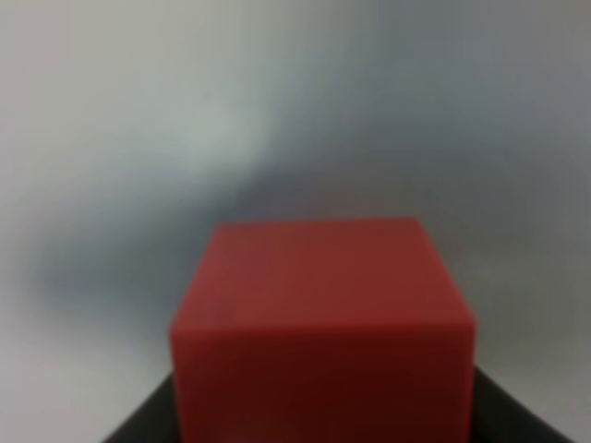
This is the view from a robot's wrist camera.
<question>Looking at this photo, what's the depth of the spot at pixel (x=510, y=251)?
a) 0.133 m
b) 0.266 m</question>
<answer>a) 0.133 m</answer>
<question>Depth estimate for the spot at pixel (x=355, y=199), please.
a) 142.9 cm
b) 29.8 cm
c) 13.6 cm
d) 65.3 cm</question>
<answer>c) 13.6 cm</answer>
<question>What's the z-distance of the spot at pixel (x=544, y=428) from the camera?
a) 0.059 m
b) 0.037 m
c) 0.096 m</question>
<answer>c) 0.096 m</answer>
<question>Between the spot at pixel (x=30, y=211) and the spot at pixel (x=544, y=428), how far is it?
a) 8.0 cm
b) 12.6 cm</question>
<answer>b) 12.6 cm</answer>
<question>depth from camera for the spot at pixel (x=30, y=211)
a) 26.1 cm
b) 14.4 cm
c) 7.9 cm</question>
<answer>b) 14.4 cm</answer>
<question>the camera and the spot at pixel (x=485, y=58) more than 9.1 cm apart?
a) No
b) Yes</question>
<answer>b) Yes</answer>
